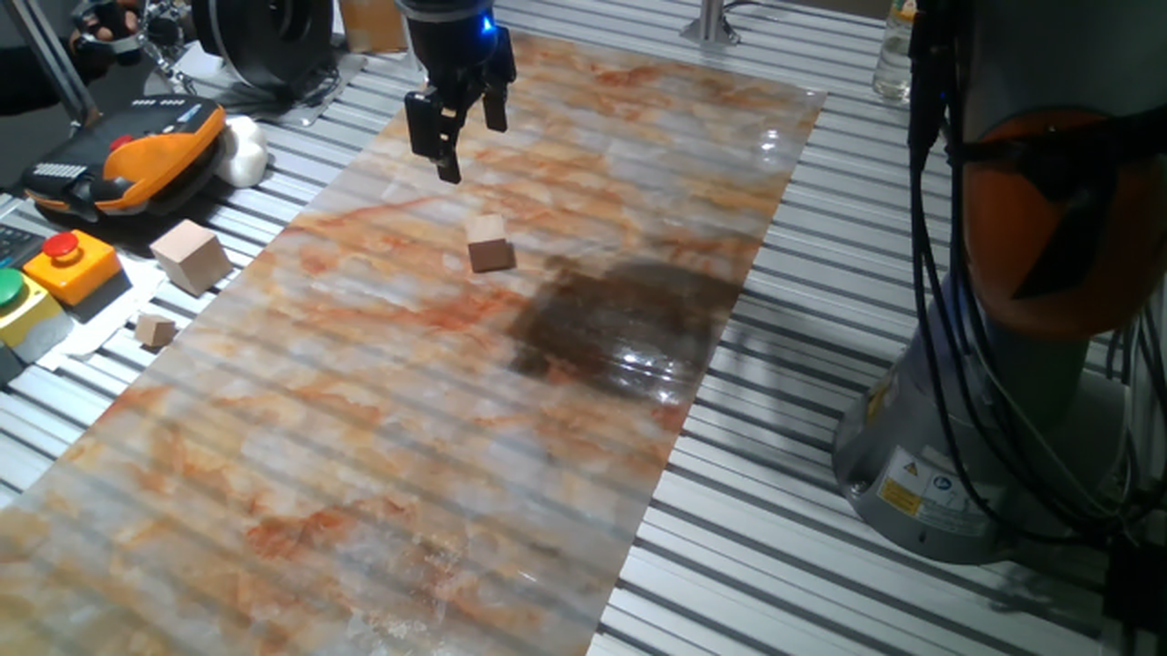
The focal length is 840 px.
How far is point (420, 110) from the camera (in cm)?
72.3
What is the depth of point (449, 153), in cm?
77.6
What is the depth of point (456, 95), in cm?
75.1
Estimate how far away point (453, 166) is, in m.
0.786
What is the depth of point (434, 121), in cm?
73.0
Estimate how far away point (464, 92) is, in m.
0.750
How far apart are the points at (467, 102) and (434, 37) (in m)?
0.073
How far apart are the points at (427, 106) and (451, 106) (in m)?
0.045
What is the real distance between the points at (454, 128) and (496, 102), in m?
0.088
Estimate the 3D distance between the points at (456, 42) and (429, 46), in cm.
2.5
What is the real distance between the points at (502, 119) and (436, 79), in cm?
12.1
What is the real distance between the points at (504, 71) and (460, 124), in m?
0.102
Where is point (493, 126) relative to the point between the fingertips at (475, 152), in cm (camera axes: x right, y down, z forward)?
1.5, -3.1, 2.5
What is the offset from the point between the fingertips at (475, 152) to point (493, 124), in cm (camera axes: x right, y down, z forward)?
1.6, -3.3, 2.3
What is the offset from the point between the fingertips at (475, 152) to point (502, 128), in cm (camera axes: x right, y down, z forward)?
2.5, -2.8, 2.1
